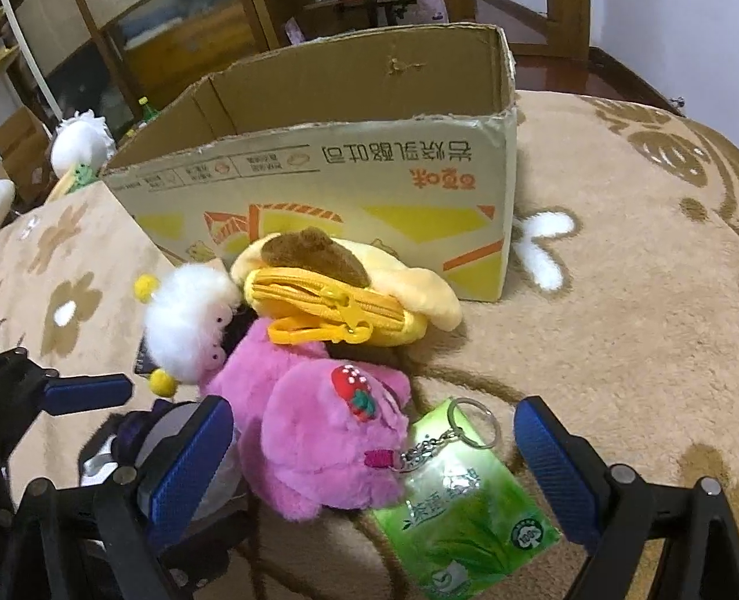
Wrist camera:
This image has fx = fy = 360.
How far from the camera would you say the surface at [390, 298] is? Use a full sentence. Relative to the camera, the surface at [390, 298] sits at a depth of 139 millimetres.
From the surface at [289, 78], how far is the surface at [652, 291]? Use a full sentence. The distance of the surface at [289, 78] from the surface at [652, 291] is about 295 millimetres.
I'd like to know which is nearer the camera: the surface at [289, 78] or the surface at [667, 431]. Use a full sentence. Between the surface at [289, 78] and the surface at [667, 431], the one that comes first in depth is the surface at [667, 431].
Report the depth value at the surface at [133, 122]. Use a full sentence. Relative to the camera, the surface at [133, 122] sits at a depth of 1265 millimetres.
